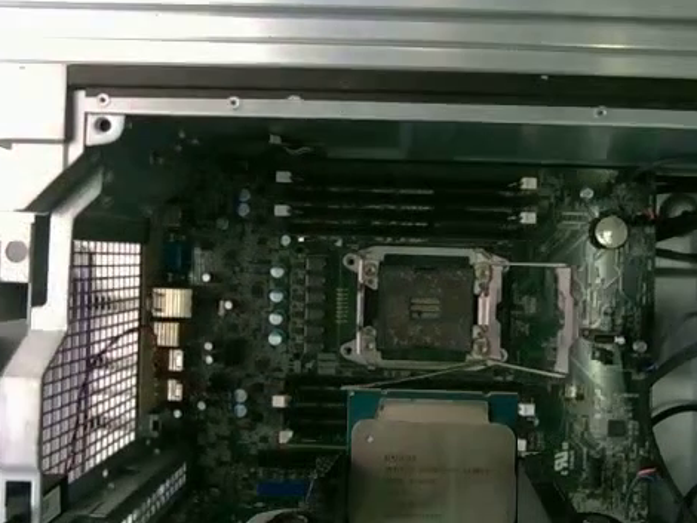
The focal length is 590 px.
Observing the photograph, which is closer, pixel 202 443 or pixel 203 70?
pixel 203 70

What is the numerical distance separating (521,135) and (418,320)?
134mm

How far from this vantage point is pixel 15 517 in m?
0.23

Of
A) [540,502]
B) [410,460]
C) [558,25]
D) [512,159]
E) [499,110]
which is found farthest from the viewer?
[558,25]

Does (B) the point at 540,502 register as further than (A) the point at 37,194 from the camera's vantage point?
No

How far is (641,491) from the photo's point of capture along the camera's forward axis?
1.159 ft

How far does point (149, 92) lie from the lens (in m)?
0.23

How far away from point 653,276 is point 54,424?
33.1cm

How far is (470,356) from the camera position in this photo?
0.36m

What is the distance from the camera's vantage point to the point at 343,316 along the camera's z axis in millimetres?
369

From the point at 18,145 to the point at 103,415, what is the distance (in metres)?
0.14

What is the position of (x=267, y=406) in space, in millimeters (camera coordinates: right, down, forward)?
(-50, 90, 374)

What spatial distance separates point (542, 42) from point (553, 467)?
0.28 meters

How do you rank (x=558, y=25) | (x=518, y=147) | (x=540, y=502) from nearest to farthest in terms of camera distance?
(x=540, y=502), (x=518, y=147), (x=558, y=25)

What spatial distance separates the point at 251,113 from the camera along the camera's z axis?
0.730 ft

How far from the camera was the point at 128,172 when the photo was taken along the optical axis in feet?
0.89

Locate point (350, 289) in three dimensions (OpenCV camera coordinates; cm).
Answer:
(0.2, 1.7, 36.9)

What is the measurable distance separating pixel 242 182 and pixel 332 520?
276 millimetres

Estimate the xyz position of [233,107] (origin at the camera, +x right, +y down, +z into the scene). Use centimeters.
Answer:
(-4.3, -5.8, 22.3)

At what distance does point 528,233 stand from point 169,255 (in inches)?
8.72

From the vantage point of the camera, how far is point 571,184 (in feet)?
1.17

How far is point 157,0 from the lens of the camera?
0.40 meters

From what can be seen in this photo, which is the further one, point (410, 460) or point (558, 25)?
point (558, 25)
